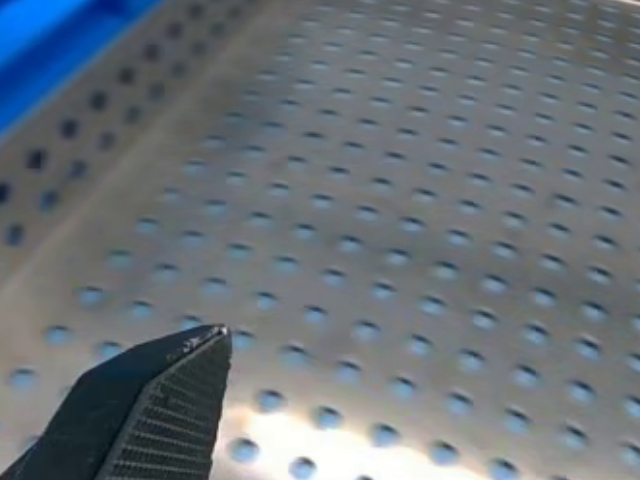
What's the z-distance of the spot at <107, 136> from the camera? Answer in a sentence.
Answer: The camera's distance to the spot at <107, 136> comes out to 0.27 metres.
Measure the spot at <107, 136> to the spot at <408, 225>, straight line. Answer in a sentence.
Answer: The estimated distance from the spot at <408, 225> to the spot at <107, 136> is 0.11 metres.
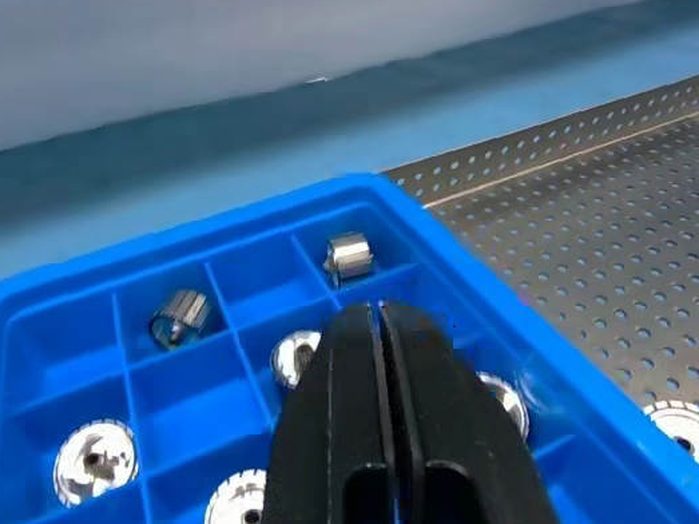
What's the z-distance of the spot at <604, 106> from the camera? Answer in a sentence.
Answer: The camera's distance to the spot at <604, 106> comes out to 0.44 metres.
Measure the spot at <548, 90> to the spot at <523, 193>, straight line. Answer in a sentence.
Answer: The estimated distance from the spot at <523, 193> to the spot at <548, 90> is 0.17 metres.
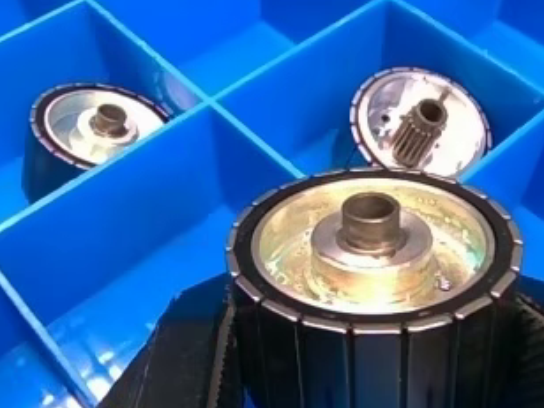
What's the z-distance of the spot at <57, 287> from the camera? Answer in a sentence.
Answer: The camera's distance to the spot at <57, 287> comes out to 0.15 metres.
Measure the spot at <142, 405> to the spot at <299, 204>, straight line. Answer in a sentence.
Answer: The estimated distance from the spot at <299, 204> to the spot at <142, 405> is 0.04 metres.
